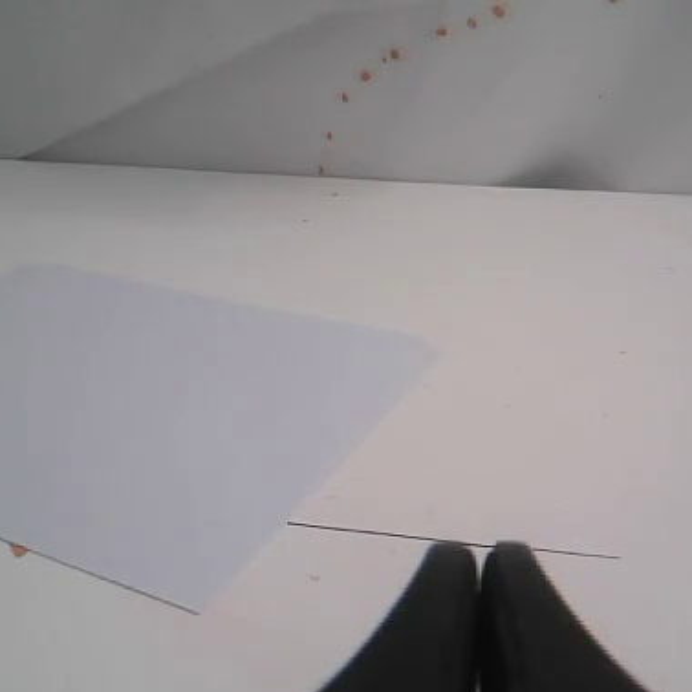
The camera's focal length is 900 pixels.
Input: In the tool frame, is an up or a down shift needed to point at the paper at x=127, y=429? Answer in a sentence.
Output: In the gripper's frame, pointing straight at the paper at x=127, y=429 requires the gripper to move down.
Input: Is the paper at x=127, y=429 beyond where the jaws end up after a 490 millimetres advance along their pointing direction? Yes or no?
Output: no
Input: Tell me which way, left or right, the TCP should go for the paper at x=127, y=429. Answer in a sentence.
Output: To line up with the paper at x=127, y=429, the gripper must shift left.
